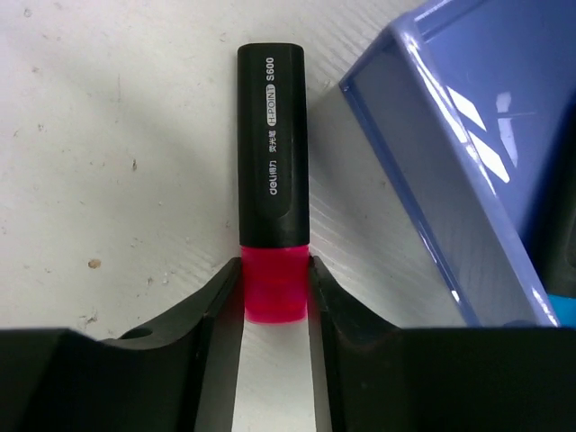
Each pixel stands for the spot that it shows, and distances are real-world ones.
### Length of the straight line joining the spot at pixel (164, 69) and the spot at pixel (303, 340)? Answer in a sentence.
The estimated distance from the spot at pixel (303, 340) to the spot at pixel (164, 69) is 0.128 metres.

### From where the camera is, is the spot at pixel (173, 219) the more distant one compared to the spot at pixel (175, 346)? Reply YES or NO.
YES

### Compute the depth of the spot at pixel (303, 340) in camera coordinates. Answer in a sentence.
The spot at pixel (303, 340) appears at a camera distance of 0.162 metres.

### Give me the depth of the spot at pixel (481, 112). Answer in a sentence.
The spot at pixel (481, 112) is at a depth of 0.138 metres.

### Looking at this photo, what's the depth of the spot at pixel (269, 301)? Answer in a sentence.
The z-distance from the camera to the spot at pixel (269, 301) is 0.136 metres.

### I want to know how far the spot at pixel (81, 294) is from the camera. Answer in a sentence.
The distance from the camera to the spot at pixel (81, 294) comes out to 0.155 metres.

### Can you tell if the spot at pixel (164, 69) is more than 0.17 metres away from the camera? Reply YES or NO.
NO

